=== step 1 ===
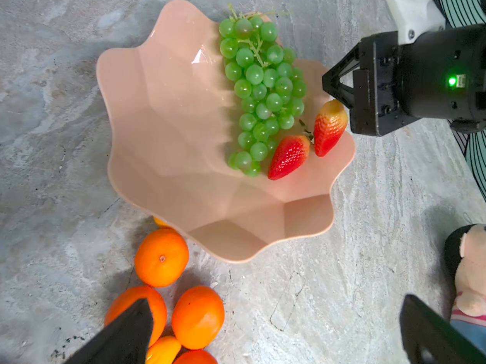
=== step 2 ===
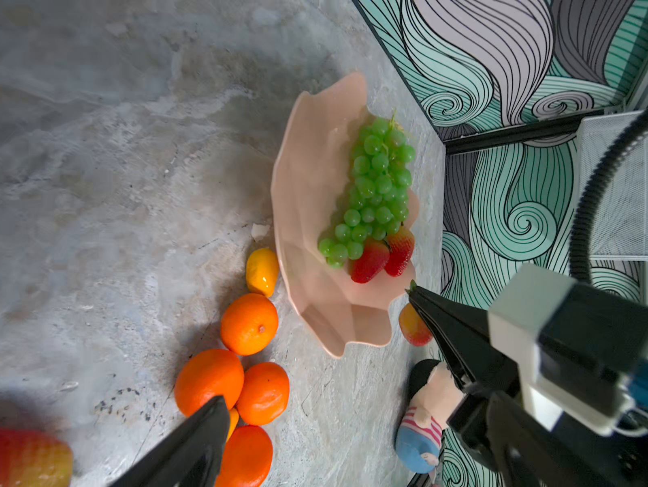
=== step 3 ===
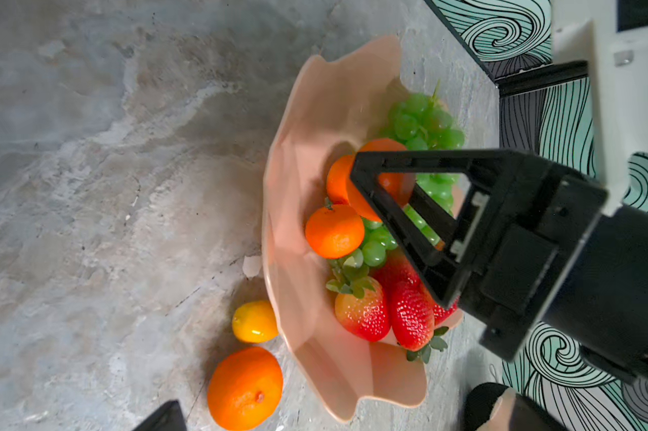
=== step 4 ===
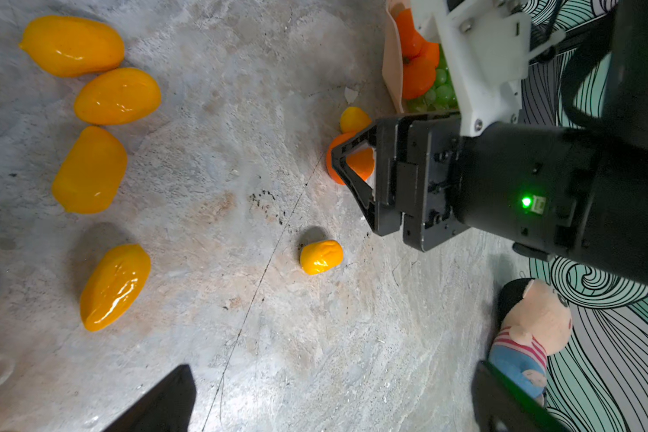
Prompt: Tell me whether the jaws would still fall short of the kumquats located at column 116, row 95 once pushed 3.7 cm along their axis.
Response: yes

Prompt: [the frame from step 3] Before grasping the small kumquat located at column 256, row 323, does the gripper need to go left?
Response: yes

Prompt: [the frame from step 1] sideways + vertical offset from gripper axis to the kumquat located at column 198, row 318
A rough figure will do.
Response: In the plane at right angles to the fingers, the tool must move to align with the kumquat located at column 198, row 318 by 6 cm left and 11 cm down.

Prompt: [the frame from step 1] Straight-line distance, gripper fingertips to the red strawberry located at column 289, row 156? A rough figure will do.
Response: From the fingertips, the distance to the red strawberry located at column 289, row 156 comes to 19 cm.

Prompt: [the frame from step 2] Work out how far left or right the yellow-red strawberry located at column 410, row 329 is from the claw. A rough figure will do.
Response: The side offset from the fingertips to the yellow-red strawberry located at column 410, row 329 works out to 4 cm right.

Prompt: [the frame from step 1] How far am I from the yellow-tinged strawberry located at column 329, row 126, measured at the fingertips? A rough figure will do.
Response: Measured from the fingertips, the yellow-tinged strawberry located at column 329, row 126 is 20 cm away.

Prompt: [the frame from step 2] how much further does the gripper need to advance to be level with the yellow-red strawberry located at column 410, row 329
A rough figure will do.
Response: Along the tool axis, the yellow-red strawberry located at column 410, row 329 sits beyond the tool tip by 11 cm.

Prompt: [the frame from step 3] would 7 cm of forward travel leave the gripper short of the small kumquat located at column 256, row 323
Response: yes

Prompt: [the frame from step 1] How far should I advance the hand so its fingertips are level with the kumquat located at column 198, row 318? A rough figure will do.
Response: The along-axis distance from the fingertips to the kumquat located at column 198, row 318 works out to 7 cm.

